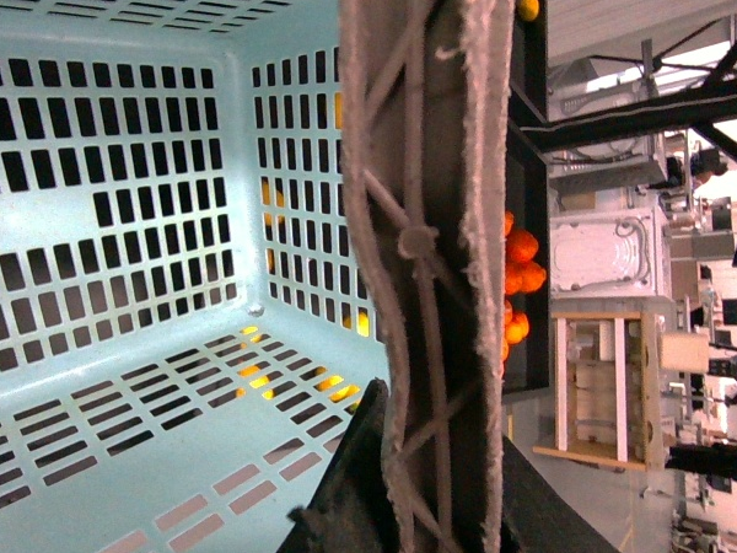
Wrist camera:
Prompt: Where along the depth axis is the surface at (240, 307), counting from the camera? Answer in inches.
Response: Maybe 15 in.

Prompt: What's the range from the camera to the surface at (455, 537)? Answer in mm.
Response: Maybe 69 mm.

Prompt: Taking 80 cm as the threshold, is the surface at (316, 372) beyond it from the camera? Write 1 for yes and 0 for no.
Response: 0

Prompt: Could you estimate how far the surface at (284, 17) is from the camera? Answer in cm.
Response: 27 cm from the camera.

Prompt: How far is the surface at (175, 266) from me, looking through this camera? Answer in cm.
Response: It's 34 cm away.

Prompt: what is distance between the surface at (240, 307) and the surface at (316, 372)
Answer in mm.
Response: approx 77 mm

